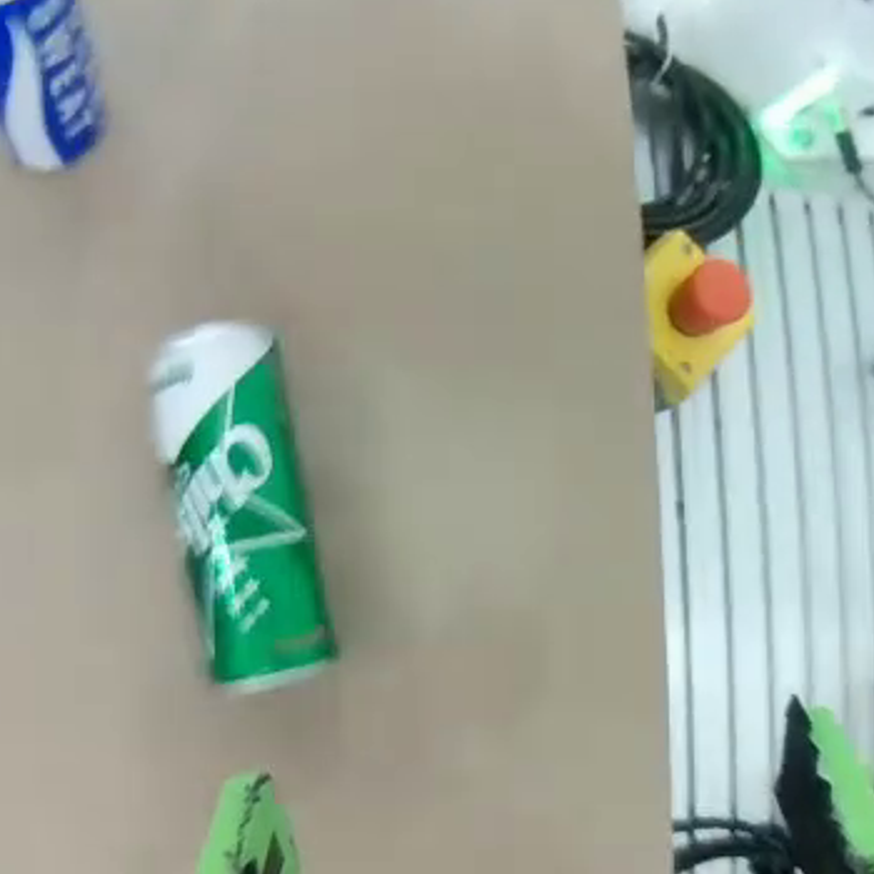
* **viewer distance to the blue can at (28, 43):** 0.264 meters
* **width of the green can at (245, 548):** 0.050 meters
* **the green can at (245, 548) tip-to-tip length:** 0.135 meters
